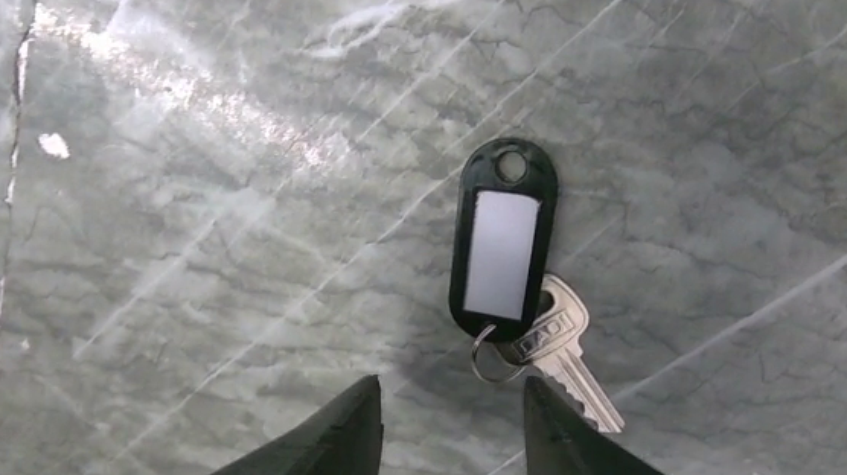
(1) Left or right: which way must the jaws travel to line up with the key near x=549, y=346?
Solution: I'd say right.
(2) Depth estimate for the key near x=549, y=346, please. Report lengths in centimetres.
Solution: I'd say 15.5 cm.
